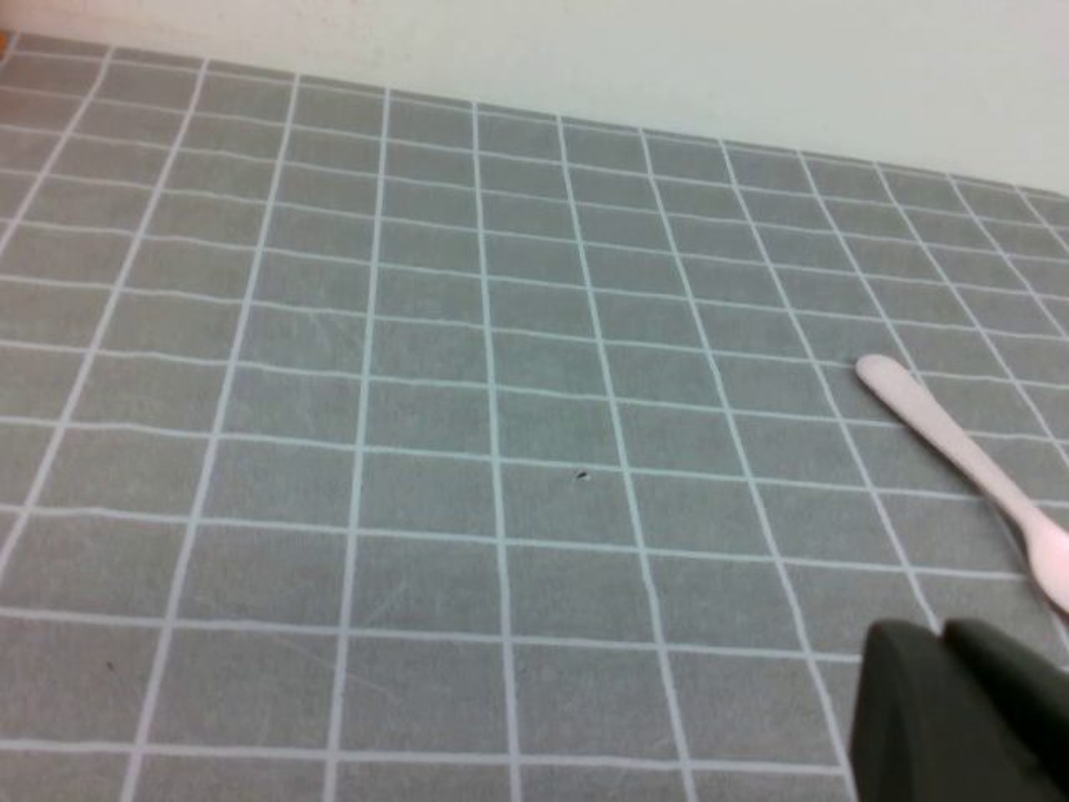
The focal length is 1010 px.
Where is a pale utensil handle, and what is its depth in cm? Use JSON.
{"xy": [886, 376], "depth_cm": 43.9}
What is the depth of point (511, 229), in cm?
47.2
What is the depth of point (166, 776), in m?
0.258
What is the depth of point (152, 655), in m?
0.281
